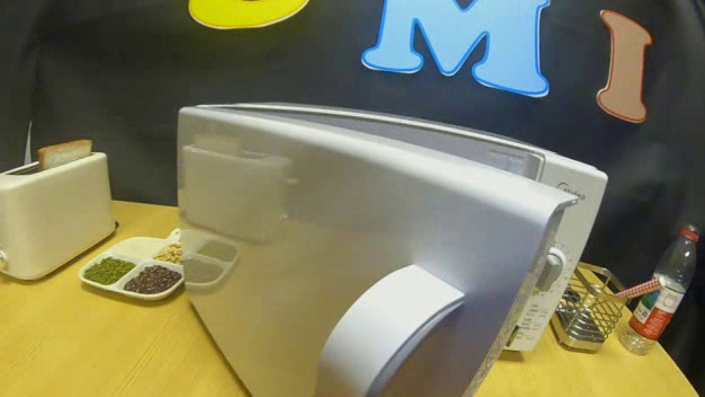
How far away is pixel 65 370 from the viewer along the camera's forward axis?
232mm

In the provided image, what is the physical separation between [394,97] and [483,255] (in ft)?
2.017

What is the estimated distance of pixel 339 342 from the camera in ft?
0.319

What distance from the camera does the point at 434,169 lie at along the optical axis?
110 mm

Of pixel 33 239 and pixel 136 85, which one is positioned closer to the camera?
pixel 33 239

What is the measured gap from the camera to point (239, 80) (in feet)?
2.196

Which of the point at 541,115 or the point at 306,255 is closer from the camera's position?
the point at 306,255

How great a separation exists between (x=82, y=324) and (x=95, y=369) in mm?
86

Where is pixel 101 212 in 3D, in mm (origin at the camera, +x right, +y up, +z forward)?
(-394, -4, 492)

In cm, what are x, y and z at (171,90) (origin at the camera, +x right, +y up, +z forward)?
(-35.8, 27.4, 67.1)

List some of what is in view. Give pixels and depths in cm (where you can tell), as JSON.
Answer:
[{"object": "wooden table", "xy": [45, 395], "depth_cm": 19.5}, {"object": "plastic bottle", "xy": [663, 296]}, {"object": "wire basket", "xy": [590, 307]}, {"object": "curved white door handle", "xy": [383, 360], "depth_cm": 8.7}, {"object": "white toaster", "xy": [45, 213], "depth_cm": 36.5}, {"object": "white microwave", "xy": [573, 182], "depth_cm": 28.0}]

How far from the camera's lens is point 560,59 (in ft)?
1.916

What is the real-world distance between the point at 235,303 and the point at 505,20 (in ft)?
2.307

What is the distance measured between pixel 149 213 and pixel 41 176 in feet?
0.987

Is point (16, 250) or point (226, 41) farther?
point (226, 41)

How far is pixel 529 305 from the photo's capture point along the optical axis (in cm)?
32.2

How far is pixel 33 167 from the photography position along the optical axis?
0.363m

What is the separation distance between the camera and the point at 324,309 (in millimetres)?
148
